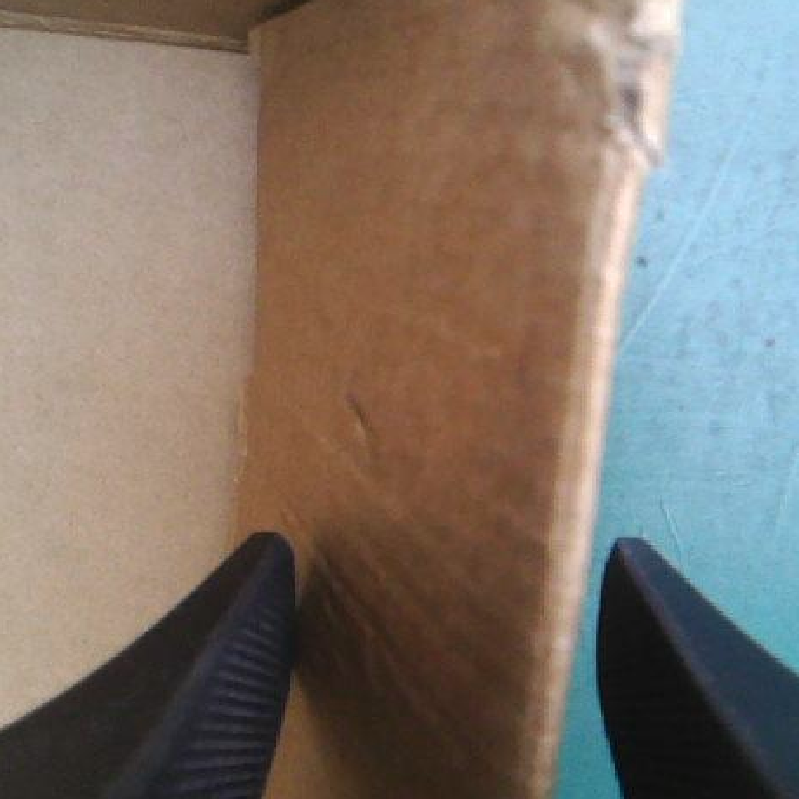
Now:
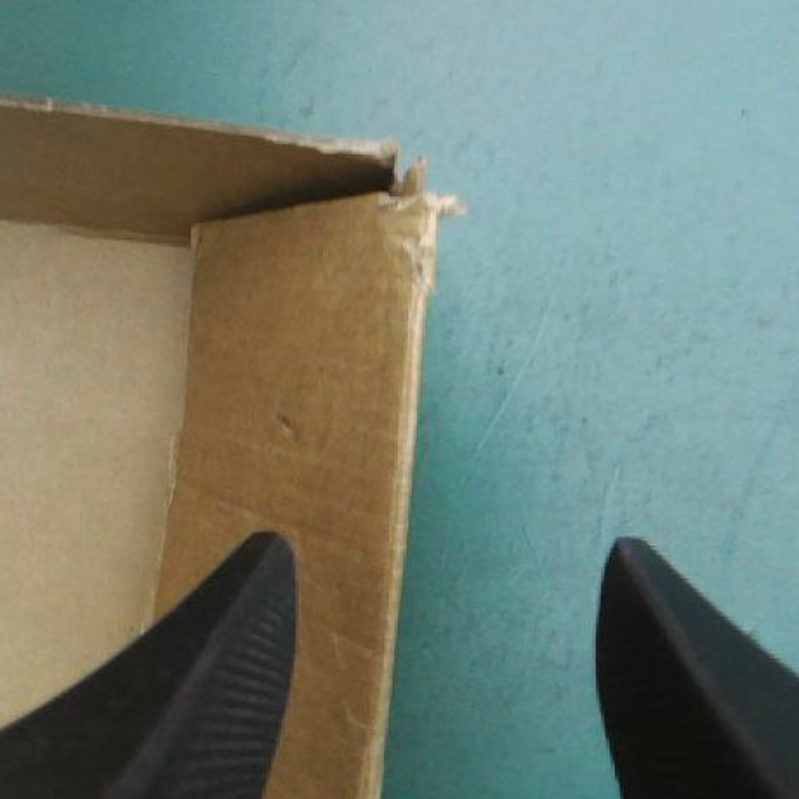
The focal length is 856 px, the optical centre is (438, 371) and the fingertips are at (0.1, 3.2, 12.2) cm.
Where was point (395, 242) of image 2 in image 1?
[567, 26]
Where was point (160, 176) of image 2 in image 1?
out of view
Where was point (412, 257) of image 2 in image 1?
[611, 69]
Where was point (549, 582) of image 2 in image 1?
[695, 582]
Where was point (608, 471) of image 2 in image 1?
out of view
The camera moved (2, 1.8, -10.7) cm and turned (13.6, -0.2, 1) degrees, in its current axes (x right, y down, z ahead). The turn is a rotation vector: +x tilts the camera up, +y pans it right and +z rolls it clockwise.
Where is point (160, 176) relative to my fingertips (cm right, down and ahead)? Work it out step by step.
Match in image 1: out of view, so can't triangulate
Depth ≈ 20.8 cm
Right of the camera = (x − centre x) × depth / focal length = (160 − 438) × 20.8 / 856 = -6.8 cm
Down from the camera = (y − centre y) × depth / focal length = (176 − 371) × 20.8 / 856 = -4.7 cm
From the fingertips = (right, down, depth) − fingertips = (-6.8, -4.7, 20.8) − (0.1, 3.2, 12.2) = (-6.9, -7.9, 8.6) cm
If I closed now, would that point be between the fingertips? no
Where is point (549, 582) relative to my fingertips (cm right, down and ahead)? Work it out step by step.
Match in image 1: (695, 582)
Lens distortion: small
With the camera's turn undone = (695, 582) rotated by (-13.6, 0.2, -1) degrees = (728, 811)
Parallax in y = 811 − 582 = 229 px
Pixels from centre = 811 − 371 = 440 px
Depth = (focal length × move down − pixels from centre × move ahead) / parallax = (856 × 1.8 − 440 × (-10.7)) / 229 = (1540.8 − (-4708)) / 229 = 6248.8 / 229 = 27.3 cm
Right of the camera = (x − centre x) × depth / focal length = (549 − 438) × 27.3 / 856 = 3.5 cm
Down from the camera = (y − centre y) × depth / focal length = (582 − 371) × 27.3 / 856 = 6.7 cm
From the fingertips = (right, down, depth) − fingertips = (3.5, 6.7, 27.3) − (0.1, 3.2, 12.2) = (3.4, 3.5, 15.1) cm
If I closed now, would that point be between the fingertips? no
